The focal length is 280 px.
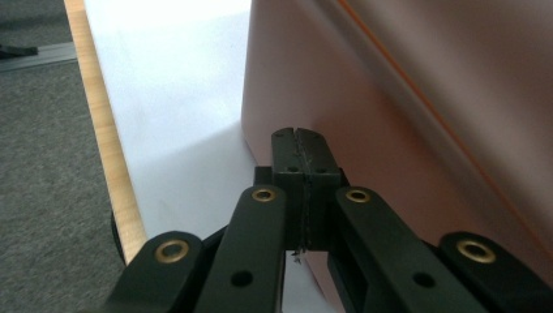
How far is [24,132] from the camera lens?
83.2cm

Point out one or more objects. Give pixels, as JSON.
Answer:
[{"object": "pink wall", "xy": [403, 111]}]

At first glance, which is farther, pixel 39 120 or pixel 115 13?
pixel 39 120

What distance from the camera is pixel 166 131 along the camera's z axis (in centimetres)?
18.4

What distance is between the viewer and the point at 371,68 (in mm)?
77

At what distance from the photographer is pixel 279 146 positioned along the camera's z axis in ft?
0.325

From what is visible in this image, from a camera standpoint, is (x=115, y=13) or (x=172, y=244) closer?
(x=172, y=244)

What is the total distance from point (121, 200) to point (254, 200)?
122mm

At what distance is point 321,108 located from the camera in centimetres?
10.0

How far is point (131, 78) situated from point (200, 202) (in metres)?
0.105

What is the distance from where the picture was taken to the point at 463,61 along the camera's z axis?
0.072 m

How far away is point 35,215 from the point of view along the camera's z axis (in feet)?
2.425

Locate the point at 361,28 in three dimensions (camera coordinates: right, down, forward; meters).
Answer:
(0.023, -0.034, 0.075)

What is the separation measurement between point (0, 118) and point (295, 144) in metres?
1.116

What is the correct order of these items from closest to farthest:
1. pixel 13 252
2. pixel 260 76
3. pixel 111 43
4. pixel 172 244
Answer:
pixel 172 244 → pixel 260 76 → pixel 111 43 → pixel 13 252

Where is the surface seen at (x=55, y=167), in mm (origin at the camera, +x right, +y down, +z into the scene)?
(-633, 31, 803)

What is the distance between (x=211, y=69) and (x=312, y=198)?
164mm

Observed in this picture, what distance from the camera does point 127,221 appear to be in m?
0.158
